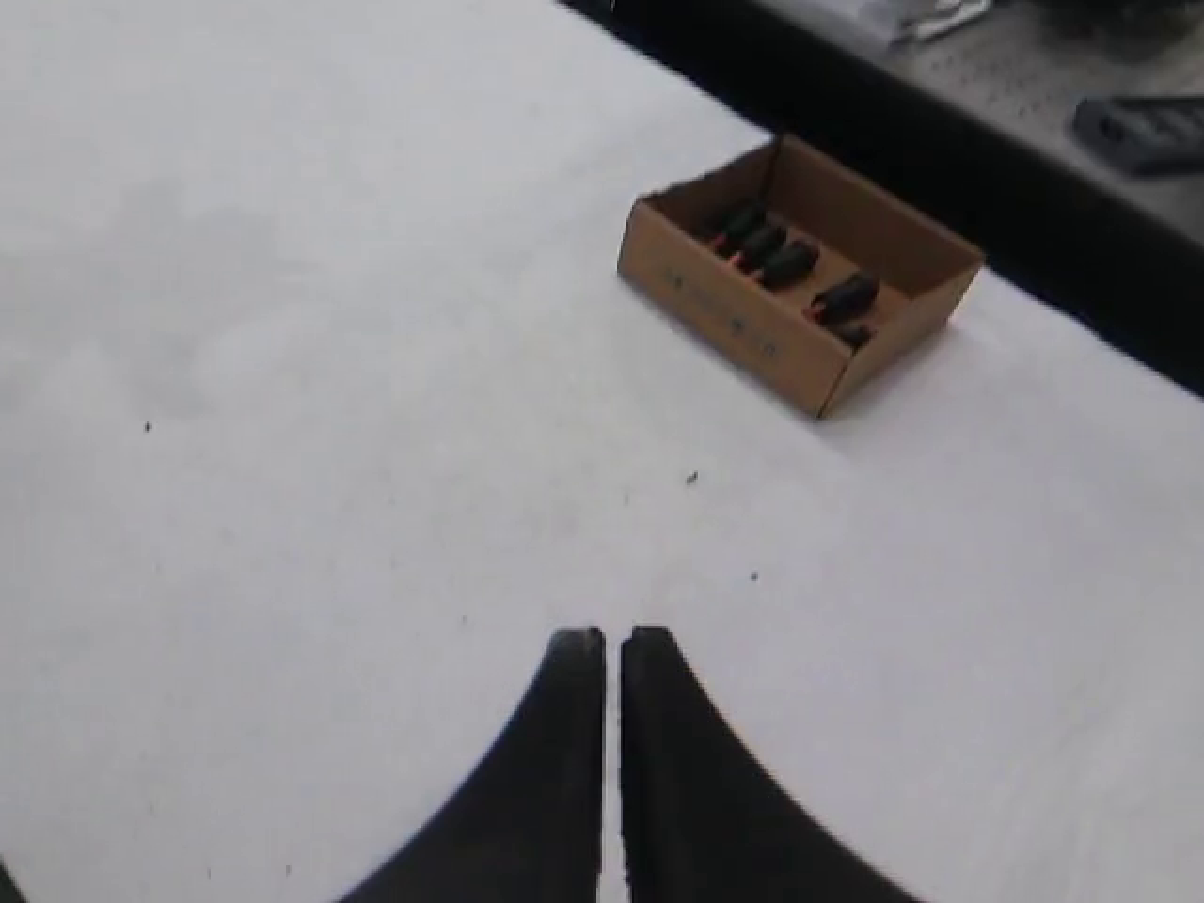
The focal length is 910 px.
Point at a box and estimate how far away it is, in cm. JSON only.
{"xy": [725, 311], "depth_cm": 48.2}
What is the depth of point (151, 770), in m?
0.30
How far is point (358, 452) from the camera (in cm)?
40.9
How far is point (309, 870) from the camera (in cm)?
29.4
